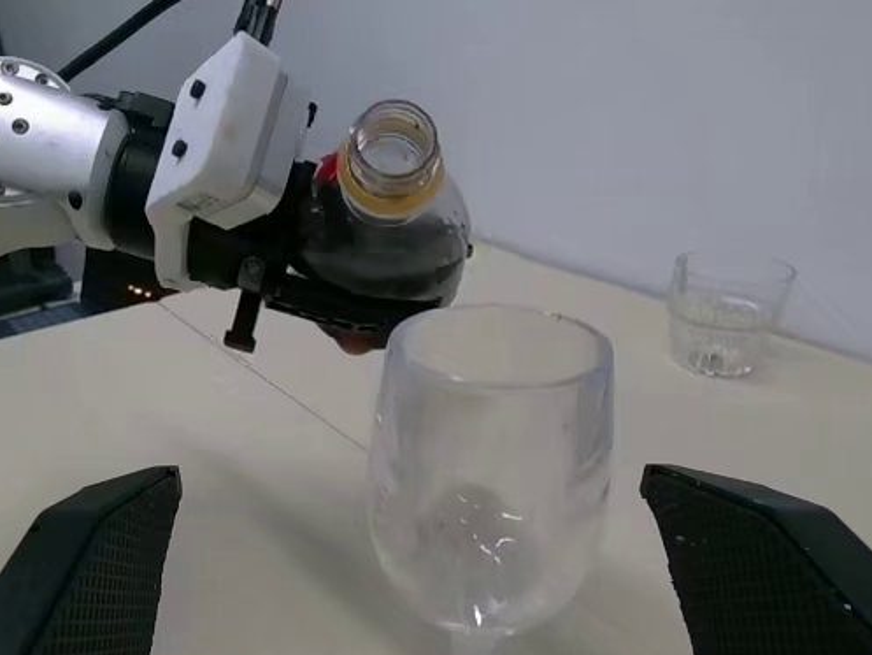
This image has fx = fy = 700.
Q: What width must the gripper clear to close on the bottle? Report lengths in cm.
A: 5.6 cm
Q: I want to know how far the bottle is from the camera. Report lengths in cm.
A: 23.1 cm
